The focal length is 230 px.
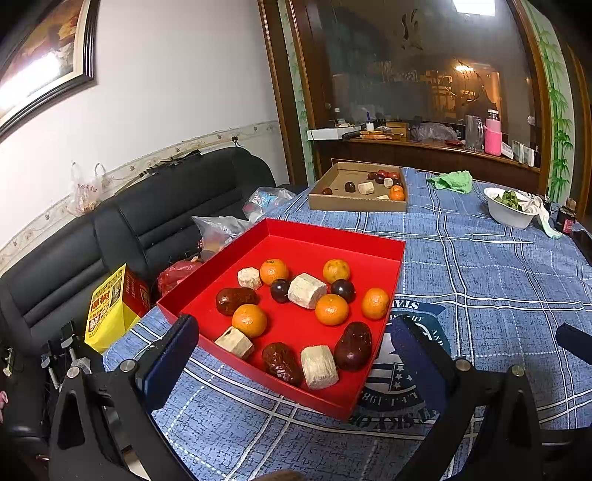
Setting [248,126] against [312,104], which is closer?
[312,104]

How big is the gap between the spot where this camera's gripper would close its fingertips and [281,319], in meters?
0.12

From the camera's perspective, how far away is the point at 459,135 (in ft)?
2.65

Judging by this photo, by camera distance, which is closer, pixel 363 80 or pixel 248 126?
pixel 363 80

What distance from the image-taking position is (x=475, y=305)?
20.5cm

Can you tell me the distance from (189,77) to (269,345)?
1.55 m

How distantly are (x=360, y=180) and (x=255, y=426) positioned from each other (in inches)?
24.76

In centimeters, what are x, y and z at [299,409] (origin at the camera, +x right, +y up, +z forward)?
(0.4, -13.3, 15.6)

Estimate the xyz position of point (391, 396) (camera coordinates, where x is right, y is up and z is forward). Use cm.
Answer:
(8.2, -12.5, 15.1)

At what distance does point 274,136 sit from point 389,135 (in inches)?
38.03

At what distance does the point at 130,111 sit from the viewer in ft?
2.73

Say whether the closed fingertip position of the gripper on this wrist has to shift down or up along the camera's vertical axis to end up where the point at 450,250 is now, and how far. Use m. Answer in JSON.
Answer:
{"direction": "up", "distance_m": 0.034}

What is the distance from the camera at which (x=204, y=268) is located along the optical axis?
287mm

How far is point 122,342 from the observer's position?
0.21 m

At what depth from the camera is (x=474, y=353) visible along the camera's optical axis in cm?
15.6

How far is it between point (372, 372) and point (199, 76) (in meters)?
1.64

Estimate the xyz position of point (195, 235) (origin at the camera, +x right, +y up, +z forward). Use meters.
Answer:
(-0.484, 0.070, 1.029)

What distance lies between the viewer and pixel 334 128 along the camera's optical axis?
1054mm

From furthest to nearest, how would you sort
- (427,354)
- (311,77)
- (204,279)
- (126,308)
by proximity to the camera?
(311,77)
(126,308)
(204,279)
(427,354)

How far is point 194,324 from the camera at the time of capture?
95 mm

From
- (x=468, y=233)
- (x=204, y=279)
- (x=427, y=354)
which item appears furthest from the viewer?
(x=468, y=233)

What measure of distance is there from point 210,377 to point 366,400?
0.474 ft

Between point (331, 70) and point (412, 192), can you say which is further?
point (331, 70)

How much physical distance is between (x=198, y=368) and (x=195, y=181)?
1.08 meters

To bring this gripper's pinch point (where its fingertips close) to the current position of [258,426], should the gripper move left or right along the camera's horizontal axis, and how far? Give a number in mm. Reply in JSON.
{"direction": "left", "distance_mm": 30}

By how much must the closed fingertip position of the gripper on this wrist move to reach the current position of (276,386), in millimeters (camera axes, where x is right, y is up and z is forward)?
(-15, -73, 25)

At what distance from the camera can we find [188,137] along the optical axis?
3.767 ft
